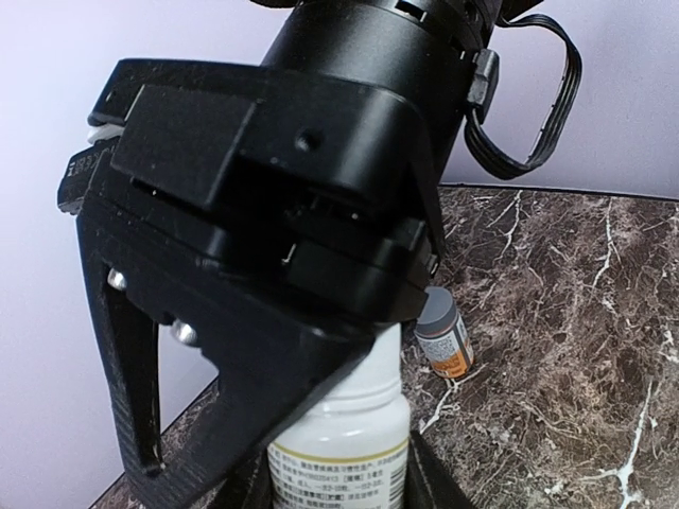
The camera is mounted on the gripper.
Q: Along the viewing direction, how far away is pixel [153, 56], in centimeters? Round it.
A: 49 centimeters
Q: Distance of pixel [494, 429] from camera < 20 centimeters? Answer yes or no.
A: no
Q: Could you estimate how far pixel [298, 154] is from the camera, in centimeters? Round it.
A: 4 centimeters
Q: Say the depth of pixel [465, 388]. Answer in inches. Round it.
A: 15 inches
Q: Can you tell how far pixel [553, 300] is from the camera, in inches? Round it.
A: 16 inches
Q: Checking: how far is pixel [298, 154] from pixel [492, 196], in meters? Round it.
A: 0.67 meters
